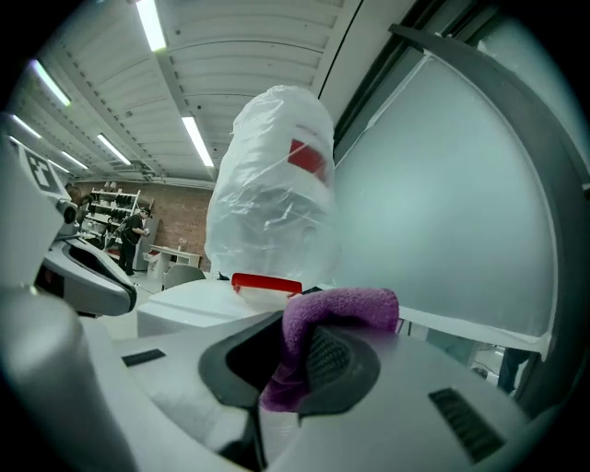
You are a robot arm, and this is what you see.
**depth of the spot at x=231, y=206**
Roughly 7.1 in.

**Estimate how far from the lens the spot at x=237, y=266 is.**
Roughly 7.2 in.

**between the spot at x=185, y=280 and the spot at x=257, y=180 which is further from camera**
The spot at x=185, y=280.

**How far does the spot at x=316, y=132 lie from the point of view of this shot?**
Roughly 8.5 in.

